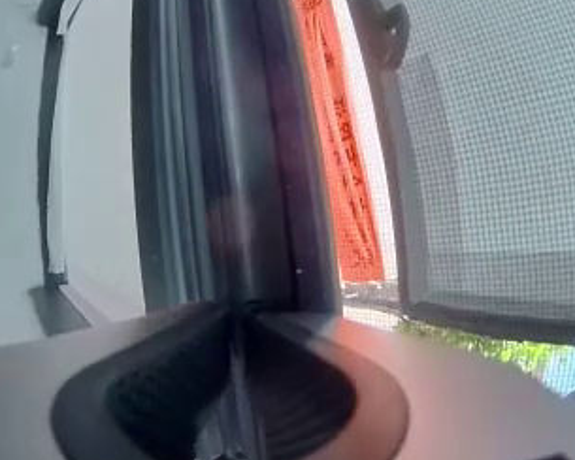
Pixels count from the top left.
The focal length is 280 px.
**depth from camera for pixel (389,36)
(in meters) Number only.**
0.334

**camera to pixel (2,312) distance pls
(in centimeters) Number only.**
58.3

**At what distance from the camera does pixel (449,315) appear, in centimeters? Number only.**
34.8

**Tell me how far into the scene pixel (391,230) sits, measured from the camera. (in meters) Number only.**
0.405

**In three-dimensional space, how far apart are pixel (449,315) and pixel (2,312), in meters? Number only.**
1.024

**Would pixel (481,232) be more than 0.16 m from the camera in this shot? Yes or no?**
yes

